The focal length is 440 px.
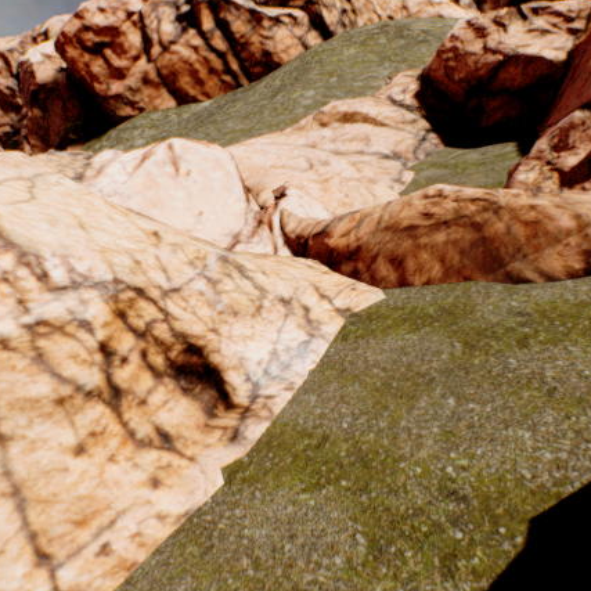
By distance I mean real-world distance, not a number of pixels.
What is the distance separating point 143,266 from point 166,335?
1.12m

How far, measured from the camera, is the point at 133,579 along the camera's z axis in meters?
5.39

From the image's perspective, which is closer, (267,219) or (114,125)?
(267,219)

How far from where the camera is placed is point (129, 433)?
612 centimetres

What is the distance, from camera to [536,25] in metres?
15.0

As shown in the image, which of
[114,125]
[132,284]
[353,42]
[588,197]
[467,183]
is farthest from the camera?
[114,125]

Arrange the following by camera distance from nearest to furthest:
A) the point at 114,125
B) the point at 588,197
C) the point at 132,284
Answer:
the point at 132,284 < the point at 588,197 < the point at 114,125

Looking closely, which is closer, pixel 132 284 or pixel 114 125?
pixel 132 284

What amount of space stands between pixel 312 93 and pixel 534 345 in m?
24.5

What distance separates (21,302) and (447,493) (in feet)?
17.6

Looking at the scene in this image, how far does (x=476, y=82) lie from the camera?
15.7 metres

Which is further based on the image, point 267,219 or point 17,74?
point 17,74

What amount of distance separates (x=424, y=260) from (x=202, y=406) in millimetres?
4788

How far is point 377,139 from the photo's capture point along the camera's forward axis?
17054 mm

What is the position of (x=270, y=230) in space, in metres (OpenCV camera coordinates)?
(-0.65, -1.74, 11.63)

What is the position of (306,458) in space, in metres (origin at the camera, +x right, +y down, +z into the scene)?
(0.15, 2.05, 5.80)

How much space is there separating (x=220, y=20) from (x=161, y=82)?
7868 millimetres

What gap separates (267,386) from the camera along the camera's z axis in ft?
24.0

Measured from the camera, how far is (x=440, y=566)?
409cm

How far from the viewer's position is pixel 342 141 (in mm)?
17233

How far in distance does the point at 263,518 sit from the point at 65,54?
166 ft

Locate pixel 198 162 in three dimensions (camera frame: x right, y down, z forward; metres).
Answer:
(-2.62, -3.63, 11.91)

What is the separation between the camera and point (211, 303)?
755cm
